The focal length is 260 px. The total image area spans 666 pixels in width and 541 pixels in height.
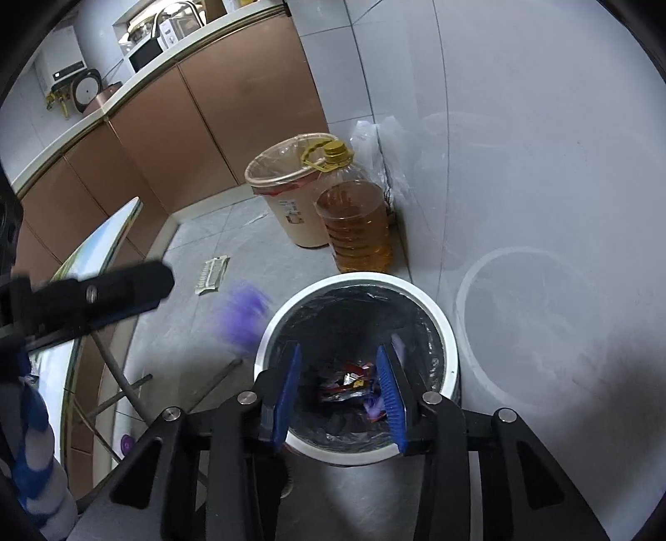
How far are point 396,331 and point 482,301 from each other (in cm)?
21.9

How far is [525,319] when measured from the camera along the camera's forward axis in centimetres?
11.0

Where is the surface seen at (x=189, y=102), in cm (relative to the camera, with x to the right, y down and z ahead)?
(-55.9, -67.8, 65.9)

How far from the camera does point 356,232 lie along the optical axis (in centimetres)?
53.3

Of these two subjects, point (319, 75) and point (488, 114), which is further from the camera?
point (319, 75)

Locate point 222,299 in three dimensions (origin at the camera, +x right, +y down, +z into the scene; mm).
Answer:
(-369, 48, 754)

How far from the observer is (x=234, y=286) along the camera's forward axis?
77.6 centimetres

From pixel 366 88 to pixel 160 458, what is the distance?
80.7 centimetres

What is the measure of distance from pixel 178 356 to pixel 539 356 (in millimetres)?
846

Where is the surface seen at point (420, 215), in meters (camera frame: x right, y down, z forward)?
(0.124, -0.104, 0.369)

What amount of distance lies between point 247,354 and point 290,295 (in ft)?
0.65

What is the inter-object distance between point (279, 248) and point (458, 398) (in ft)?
2.32

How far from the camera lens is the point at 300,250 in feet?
2.60

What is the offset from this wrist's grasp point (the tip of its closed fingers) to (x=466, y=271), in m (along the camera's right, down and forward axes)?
(0.109, -0.047, 0.073)

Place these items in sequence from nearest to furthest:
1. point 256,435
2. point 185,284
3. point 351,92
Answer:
point 256,435
point 351,92
point 185,284

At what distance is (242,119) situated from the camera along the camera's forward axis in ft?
2.50

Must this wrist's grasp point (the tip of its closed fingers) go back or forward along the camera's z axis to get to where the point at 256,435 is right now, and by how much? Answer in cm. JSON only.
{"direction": "back", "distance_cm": 6.8}

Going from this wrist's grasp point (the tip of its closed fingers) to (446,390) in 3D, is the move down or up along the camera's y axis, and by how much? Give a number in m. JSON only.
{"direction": "down", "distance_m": 0.075}

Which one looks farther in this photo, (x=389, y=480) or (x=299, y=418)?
(x=389, y=480)

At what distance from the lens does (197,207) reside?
106.6cm

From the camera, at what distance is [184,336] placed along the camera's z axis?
0.70 meters

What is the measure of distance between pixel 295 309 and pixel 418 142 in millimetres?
270

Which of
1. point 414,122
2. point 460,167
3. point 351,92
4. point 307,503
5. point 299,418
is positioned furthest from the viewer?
point 351,92

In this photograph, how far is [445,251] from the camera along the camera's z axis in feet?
0.86

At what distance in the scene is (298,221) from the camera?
0.68 meters

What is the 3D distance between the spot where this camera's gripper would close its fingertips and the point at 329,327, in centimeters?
27.1
